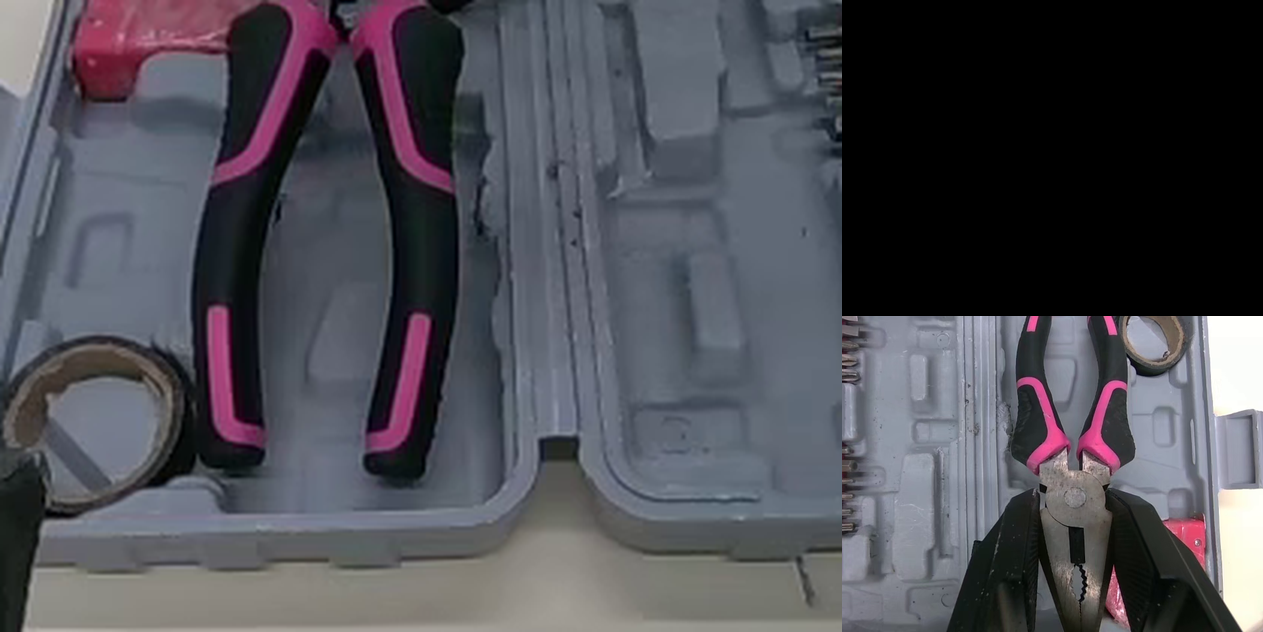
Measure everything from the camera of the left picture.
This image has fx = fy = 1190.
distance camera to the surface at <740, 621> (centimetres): 21.9
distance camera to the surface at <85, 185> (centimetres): 28.7
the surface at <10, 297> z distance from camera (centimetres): 25.6
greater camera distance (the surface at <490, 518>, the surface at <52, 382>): surface at <52, 382>
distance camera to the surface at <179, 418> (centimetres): 23.8
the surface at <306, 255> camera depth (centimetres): 27.1
